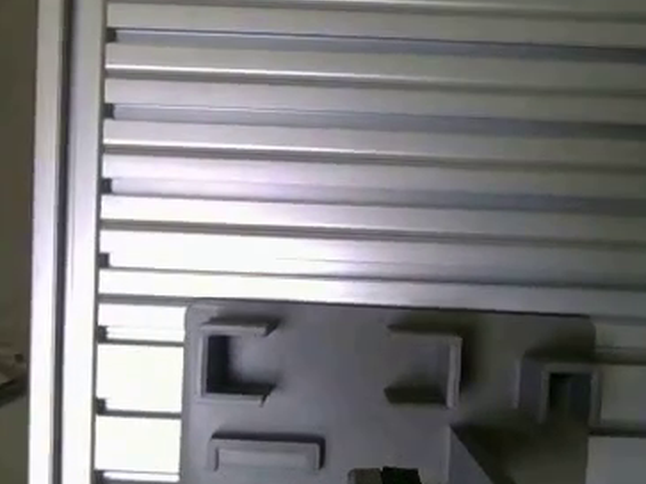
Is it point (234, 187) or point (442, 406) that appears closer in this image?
point (442, 406)

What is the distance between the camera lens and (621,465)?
36.7 centimetres

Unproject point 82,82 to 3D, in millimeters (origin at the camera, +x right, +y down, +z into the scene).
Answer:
(-127, -84, 380)

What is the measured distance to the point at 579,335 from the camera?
0.37m

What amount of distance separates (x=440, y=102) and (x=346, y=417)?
0.564 feet

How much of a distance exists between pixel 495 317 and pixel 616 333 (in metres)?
0.07

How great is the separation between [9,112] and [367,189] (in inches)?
38.86

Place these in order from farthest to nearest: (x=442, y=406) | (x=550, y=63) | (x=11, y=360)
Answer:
1. (x=11, y=360)
2. (x=550, y=63)
3. (x=442, y=406)

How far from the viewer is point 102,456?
1.226ft

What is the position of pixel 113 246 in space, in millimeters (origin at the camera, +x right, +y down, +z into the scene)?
(-112, 3, 378)

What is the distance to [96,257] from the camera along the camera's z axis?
1.252ft

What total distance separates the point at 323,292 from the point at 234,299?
4.7 centimetres

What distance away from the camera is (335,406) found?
36.4 centimetres

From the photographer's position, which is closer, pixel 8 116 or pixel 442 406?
pixel 442 406

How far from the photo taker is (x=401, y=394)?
1.192 ft

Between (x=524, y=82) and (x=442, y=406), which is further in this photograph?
(x=524, y=82)

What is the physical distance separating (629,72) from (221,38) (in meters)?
0.21

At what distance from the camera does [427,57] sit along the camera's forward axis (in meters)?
0.38

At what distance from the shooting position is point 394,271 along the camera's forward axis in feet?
1.22

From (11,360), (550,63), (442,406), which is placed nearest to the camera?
(442,406)

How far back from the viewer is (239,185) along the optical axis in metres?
0.38

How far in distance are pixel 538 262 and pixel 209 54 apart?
0.20 meters

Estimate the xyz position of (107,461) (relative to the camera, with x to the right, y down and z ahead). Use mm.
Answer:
(-117, 119, 373)
